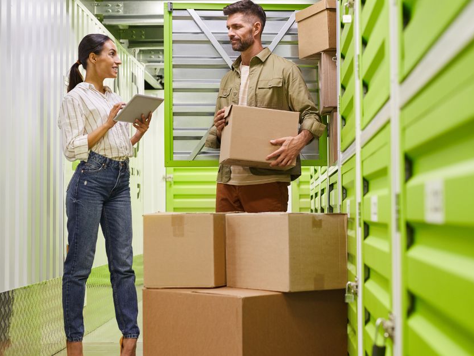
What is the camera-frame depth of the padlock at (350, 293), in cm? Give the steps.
Edges: (351, 281), (349, 303)
True span across the view ≈ 8.7 cm
Apparent span = √((351 − 349)² + (303 − 281)²) = 22 px
Focal length ≈ 520 px
Distance = focal length × true span ÷ apparent span = 520 × 8.7 ÷ 22 = 205.6 cm
